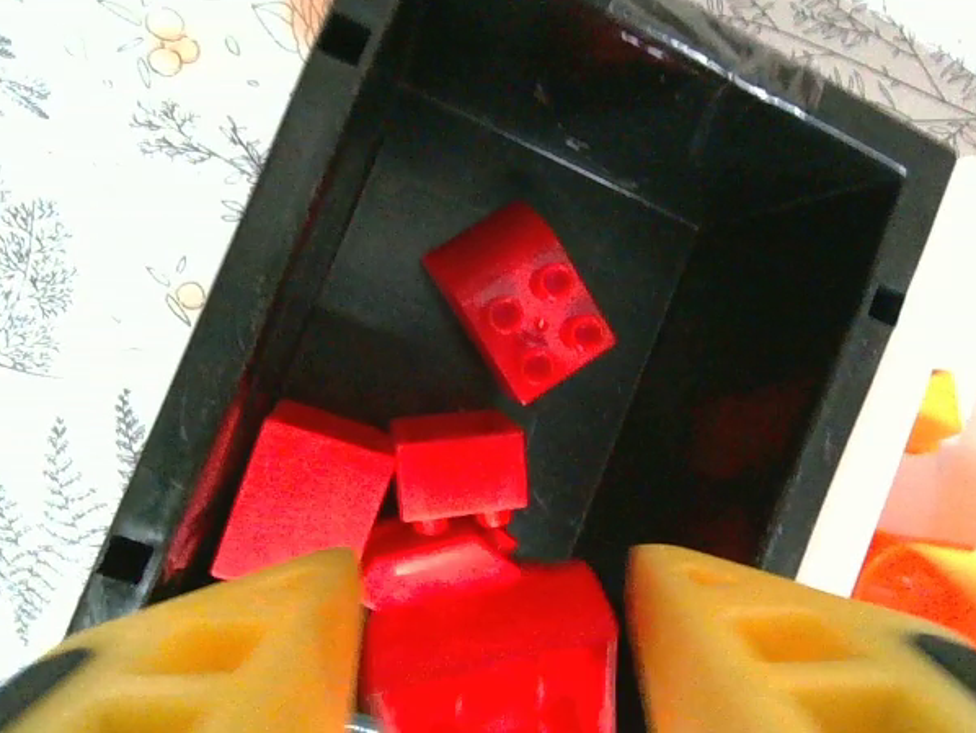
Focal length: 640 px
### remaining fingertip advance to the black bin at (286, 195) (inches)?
About 1.2 inches.

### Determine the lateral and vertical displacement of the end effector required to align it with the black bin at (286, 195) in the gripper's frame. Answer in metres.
Move the gripper 0.034 metres to the left and 0.049 metres up.

